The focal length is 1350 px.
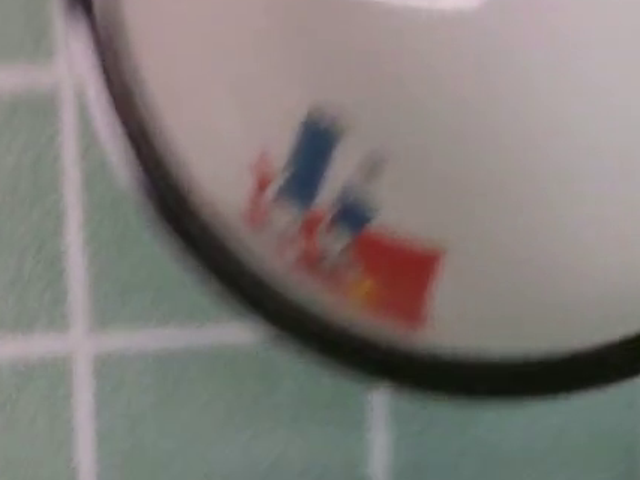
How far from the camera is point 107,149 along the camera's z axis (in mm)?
238

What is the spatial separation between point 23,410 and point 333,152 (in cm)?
7.4

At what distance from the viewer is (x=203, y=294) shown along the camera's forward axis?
0.24 m

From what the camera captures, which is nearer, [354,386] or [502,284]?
[502,284]

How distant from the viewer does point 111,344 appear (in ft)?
0.79

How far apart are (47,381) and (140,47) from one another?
0.07 m

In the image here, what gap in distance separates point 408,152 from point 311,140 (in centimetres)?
1.5

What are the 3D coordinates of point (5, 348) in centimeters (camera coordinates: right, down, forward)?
(-5.2, 1.9, 24.1)

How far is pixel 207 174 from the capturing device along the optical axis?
203mm

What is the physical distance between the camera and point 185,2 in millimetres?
200

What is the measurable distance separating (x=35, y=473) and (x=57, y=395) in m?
0.01

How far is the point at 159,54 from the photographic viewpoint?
7.83 inches

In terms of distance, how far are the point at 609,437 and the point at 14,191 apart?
0.11m

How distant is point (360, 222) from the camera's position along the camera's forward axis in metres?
0.21

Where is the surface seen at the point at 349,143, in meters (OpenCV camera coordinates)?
(0.005, -0.015, 0.210)

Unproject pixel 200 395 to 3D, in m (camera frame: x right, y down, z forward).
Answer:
(-0.020, 0.027, 0.241)

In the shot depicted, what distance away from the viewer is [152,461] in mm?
241

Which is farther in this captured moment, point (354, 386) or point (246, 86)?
point (354, 386)

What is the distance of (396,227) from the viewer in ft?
0.69

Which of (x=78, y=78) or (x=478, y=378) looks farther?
(x=78, y=78)

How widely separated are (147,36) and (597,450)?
10.6 centimetres
